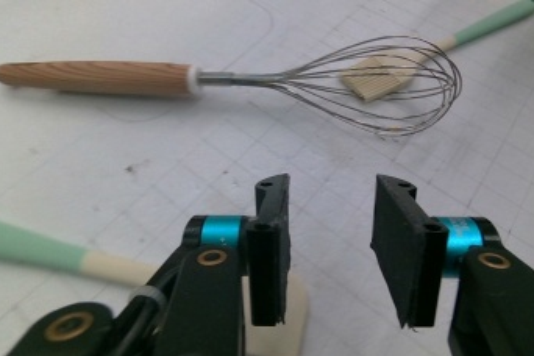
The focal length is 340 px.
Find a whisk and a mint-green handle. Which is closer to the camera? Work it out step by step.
Whisk: pixel (411, 108), depth ≈ 22.0 cm
Mint-green handle: pixel (2, 241), depth ≈ 15.8 cm
Depths: 15.8 < 22.0
Answer: mint-green handle
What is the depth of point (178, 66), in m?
0.197
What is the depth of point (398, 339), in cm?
15.1
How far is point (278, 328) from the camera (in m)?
0.149
